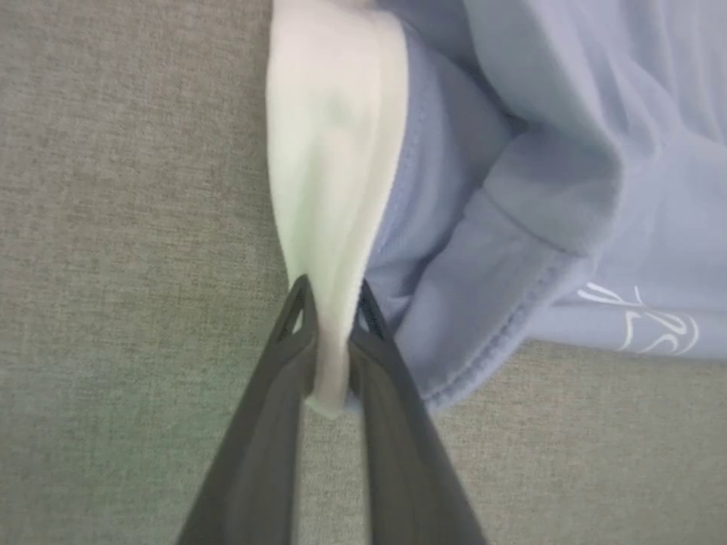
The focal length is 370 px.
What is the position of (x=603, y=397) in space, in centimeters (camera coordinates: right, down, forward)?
(10.1, 5.3, 16.7)

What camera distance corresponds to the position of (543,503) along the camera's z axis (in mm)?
159

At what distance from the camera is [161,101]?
103 mm

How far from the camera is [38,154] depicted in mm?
92

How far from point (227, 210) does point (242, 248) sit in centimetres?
1.3

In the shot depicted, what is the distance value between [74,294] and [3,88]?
63 millimetres

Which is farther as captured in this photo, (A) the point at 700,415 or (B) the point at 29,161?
(A) the point at 700,415

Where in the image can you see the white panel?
[331,174]

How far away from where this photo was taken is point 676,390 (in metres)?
0.184

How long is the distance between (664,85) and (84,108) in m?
0.241

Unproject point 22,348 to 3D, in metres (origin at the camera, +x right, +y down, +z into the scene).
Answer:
(-0.097, 0.022, 0.092)

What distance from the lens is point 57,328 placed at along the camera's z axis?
95 mm

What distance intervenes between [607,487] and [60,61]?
262mm

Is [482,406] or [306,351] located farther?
[482,406]

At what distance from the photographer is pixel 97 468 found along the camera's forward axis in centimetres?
10.1

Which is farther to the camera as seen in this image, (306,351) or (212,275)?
(212,275)

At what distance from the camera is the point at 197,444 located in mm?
111

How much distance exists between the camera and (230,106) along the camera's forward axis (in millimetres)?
111
